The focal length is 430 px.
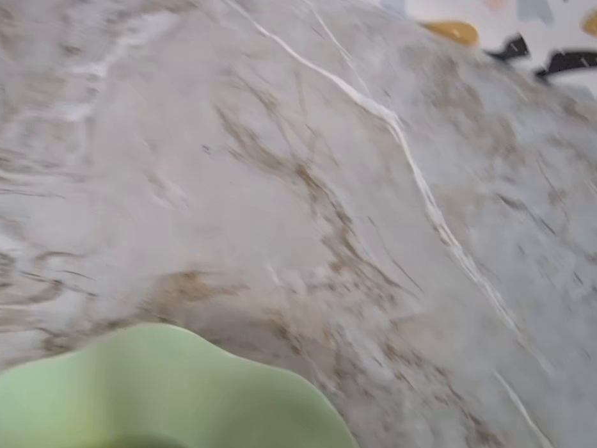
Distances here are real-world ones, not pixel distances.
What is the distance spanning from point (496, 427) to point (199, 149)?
0.851ft

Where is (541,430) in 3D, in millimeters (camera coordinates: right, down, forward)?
(145, 120, 284)

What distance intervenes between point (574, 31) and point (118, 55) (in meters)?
0.41

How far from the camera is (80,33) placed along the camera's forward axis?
34.6 centimetres

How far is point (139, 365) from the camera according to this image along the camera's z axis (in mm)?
182

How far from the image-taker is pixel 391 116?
1.274ft

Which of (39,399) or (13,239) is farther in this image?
(13,239)

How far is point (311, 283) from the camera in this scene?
0.29 meters

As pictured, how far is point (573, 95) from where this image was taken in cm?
47.1

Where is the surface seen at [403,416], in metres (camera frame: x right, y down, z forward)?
(0.060, 0.109, 0.263)

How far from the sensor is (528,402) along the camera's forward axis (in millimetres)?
291

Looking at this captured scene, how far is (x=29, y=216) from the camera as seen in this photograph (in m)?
0.26

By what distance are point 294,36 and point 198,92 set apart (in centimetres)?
11.1

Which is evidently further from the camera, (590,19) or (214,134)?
(590,19)

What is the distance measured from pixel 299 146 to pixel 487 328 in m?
0.18

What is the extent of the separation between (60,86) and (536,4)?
16.54 inches

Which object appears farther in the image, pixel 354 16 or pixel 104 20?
pixel 354 16

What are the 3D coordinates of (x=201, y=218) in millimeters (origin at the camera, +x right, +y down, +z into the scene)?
(-69, -3, 292)

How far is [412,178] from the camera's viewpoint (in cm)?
36.0

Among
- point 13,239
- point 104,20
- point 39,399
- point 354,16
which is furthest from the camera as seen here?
point 354,16

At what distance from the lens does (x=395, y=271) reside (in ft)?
1.03

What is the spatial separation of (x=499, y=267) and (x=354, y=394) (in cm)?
14.7

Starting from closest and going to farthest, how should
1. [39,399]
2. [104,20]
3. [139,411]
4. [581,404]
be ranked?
1. [39,399]
2. [139,411]
3. [581,404]
4. [104,20]
